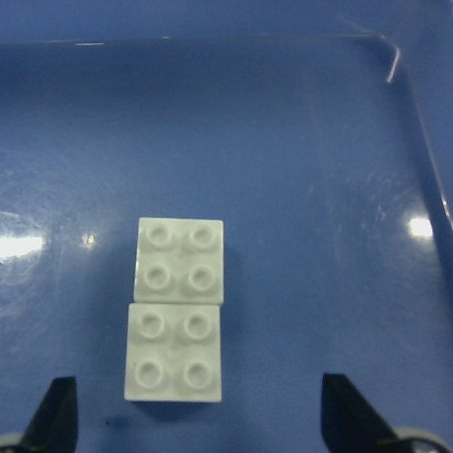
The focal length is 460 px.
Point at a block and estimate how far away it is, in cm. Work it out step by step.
Location: (173, 342)
Opposite edges: (172, 400), (174, 304)
Apparent span = √((174 - 172)² + (400 - 304)²) = 96 px
Physical span ≈ 3.1 cm
Distance = focal length × physical span / apparent span = 460 × 3.1 / 96 = 14.9 cm
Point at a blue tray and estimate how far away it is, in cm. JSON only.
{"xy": [37, 120], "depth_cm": 21.4}
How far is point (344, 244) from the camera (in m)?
0.191
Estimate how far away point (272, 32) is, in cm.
23.2
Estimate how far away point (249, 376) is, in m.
0.171
